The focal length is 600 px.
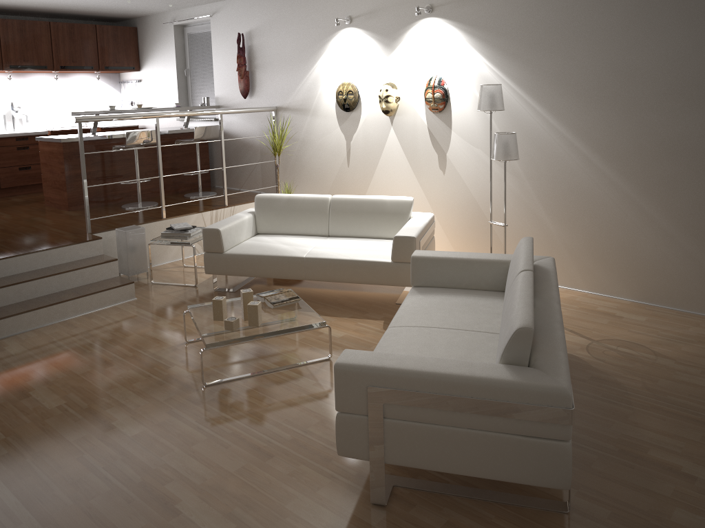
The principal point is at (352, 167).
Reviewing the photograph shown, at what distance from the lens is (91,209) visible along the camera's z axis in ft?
21.7

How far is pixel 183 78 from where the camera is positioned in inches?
328

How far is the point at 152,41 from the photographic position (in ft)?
28.1

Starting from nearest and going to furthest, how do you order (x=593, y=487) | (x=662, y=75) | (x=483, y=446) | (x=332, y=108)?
1. (x=483, y=446)
2. (x=593, y=487)
3. (x=662, y=75)
4. (x=332, y=108)

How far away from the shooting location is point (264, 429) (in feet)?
9.77

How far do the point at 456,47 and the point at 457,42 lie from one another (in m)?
0.04

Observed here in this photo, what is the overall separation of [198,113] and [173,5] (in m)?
2.18

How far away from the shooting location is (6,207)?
6849 mm

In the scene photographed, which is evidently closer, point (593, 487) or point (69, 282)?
point (593, 487)

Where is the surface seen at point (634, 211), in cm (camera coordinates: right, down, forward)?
(210, 33, 448)

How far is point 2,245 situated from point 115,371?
6.96 ft

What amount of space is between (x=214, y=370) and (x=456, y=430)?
72.5 inches

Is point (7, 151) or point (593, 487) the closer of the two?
point (593, 487)

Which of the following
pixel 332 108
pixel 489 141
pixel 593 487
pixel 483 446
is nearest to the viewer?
pixel 483 446

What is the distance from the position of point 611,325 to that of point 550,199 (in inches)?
45.2

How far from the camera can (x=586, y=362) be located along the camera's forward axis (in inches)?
141

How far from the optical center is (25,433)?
301 cm

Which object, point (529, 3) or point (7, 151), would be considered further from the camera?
point (7, 151)

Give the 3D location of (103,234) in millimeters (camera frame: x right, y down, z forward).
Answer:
(-2274, 614, 5509)

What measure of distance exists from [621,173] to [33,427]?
162 inches

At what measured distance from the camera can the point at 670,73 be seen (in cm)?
422

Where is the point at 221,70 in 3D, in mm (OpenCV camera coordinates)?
(-1652, -1226, 7593)

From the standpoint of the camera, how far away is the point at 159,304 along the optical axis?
190 inches
